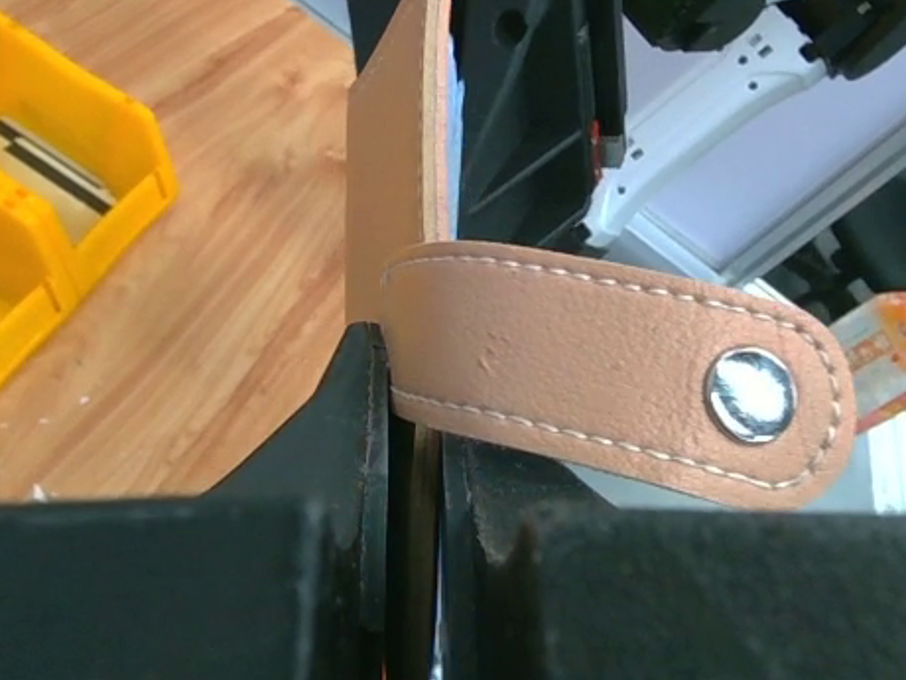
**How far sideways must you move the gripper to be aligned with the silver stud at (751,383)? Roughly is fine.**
Estimate: 0.03 m right.

